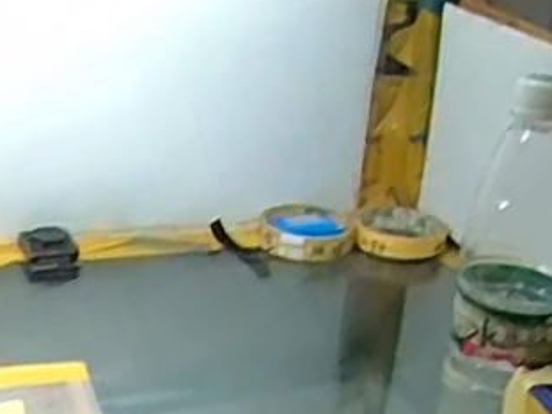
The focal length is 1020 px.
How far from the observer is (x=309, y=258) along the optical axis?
87.9cm

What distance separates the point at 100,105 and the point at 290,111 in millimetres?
285

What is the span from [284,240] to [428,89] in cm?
21.5

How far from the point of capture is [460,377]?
560 millimetres

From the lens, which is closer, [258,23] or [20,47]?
[258,23]

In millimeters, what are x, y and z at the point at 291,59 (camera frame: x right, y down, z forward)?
(16, -147, 1022)

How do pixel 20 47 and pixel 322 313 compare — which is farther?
pixel 20 47

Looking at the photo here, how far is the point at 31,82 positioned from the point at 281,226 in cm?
49.3

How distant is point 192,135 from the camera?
1.149 m

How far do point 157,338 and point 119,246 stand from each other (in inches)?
4.53

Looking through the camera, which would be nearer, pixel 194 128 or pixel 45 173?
pixel 194 128

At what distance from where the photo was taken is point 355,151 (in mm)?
1003

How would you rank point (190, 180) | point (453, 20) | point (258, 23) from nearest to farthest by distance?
point (453, 20) → point (258, 23) → point (190, 180)

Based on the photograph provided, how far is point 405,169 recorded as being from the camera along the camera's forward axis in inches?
39.77

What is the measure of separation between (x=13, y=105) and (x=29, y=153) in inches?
2.43

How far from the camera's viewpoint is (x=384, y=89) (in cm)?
98.9

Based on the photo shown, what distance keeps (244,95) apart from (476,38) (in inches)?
11.05

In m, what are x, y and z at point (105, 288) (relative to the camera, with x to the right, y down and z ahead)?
(-0.156, 0.075, 0.939)

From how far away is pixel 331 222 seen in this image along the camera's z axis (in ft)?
3.018

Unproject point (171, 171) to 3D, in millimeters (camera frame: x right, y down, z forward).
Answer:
(-121, -41, 1181)

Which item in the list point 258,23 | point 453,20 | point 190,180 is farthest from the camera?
point 190,180

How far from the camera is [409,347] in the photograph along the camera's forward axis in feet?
3.307

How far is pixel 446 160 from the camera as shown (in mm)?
979
